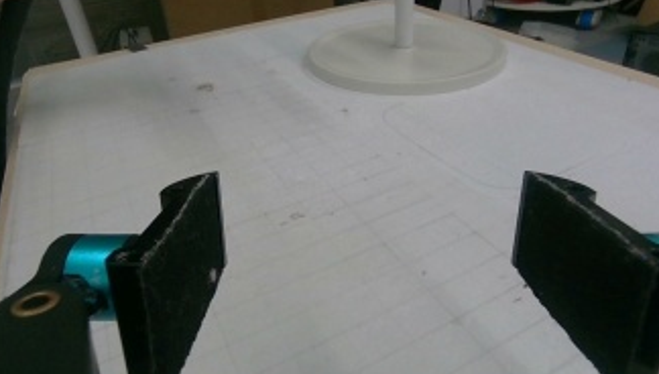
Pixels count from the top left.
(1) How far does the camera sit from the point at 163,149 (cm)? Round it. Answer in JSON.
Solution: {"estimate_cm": 34}
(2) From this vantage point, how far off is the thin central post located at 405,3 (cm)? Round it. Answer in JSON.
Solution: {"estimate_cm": 45}
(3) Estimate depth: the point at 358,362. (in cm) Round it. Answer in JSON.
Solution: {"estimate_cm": 19}
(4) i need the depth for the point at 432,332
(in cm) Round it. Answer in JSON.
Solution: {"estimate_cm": 20}
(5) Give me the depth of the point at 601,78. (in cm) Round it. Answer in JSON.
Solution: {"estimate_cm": 40}
